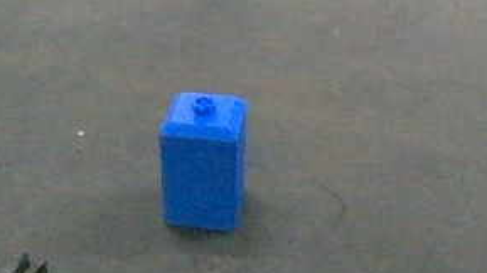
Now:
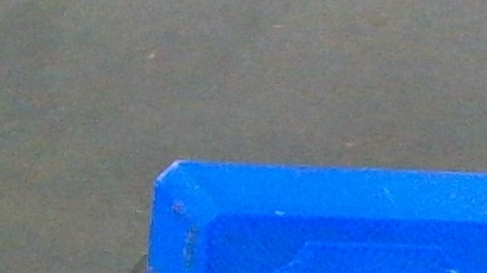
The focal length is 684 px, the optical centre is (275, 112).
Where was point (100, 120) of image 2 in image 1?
[315, 64]
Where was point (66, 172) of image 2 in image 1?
[307, 90]
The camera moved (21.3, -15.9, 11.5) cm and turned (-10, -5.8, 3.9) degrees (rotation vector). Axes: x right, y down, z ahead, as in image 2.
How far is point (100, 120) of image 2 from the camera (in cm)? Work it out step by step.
Same point in image 1: (315, 64)
Lens distortion: small
Corrected for the turn = (315, 64) rotated by (10, 5.8, -3.9) degrees = (380, -65)
Shift in x = 380 − 100 = 280 px
Pixels from centre = 380 − 275 = 105 px
Depth = (focal length × move right − pixels from centre × move ahead) ÷ shift = (684 × 21.3 − 105 × 11.5) ÷ 280 = (14569.2 − 1207.5) ÷ 280 = 13361.7 ÷ 280 = 47.7 cm
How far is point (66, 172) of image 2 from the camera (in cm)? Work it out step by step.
Same point in image 1: (307, 90)
Lens distortion: small
Corrected for the turn = (307, 90) rotated by (10, 5.8, -3.9) degrees = (373, -37)
Shift in x = 373 − 66 = 307 px
Pixels from centre = 373 − 275 = 98 px
Depth = (focal length × move right − pixels from centre × move ahead) ÷ shift = (684 × 21.3 − 98 × 11.5) ÷ 307 = (14569.2 − 1127) ÷ 307 = 13442.2 ÷ 307 = 43.8 cm
